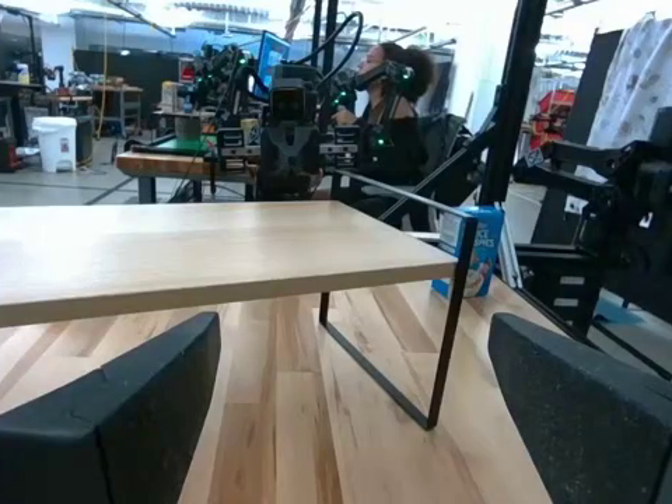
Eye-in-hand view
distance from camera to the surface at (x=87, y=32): 3.36 m
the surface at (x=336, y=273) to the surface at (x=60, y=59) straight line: 4.09 m
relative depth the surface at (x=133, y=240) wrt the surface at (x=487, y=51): -3.05 m
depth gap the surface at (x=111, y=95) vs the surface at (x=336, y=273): 3.18 m
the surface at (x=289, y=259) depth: 0.30 m
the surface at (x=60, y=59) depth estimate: 3.43 m
